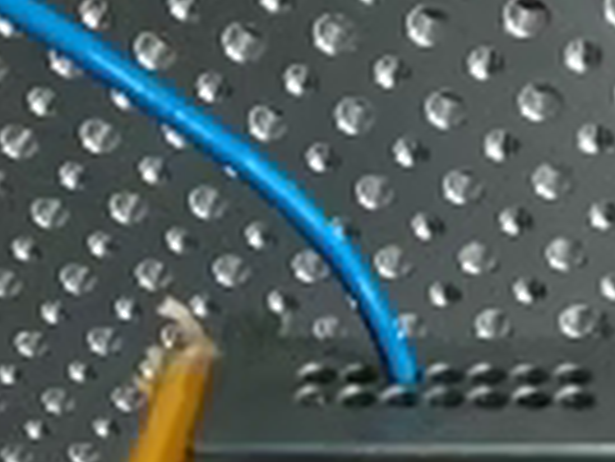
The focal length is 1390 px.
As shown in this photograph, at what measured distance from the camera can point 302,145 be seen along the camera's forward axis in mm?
306

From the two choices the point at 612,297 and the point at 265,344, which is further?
the point at 612,297

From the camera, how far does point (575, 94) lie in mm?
283

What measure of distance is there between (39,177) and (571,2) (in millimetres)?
132

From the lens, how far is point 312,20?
28.7 centimetres

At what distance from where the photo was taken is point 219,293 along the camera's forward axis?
0.339m

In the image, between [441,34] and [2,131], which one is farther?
[2,131]

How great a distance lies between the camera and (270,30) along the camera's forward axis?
290mm

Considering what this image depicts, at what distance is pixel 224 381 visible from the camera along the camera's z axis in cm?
12.3

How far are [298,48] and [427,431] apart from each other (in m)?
0.186

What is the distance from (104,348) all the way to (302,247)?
69 mm

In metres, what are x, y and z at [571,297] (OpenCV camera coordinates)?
(0.060, 0.015, 0.316)

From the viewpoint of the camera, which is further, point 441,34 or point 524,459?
point 441,34

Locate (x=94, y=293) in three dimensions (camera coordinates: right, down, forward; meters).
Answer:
(-0.052, 0.015, 0.348)

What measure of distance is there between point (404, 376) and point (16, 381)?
26.8 cm

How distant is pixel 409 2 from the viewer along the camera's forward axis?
0.914 feet

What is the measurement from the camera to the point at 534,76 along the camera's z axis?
0.928ft

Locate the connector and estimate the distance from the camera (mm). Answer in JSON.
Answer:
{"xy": [446, 408], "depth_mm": 117}
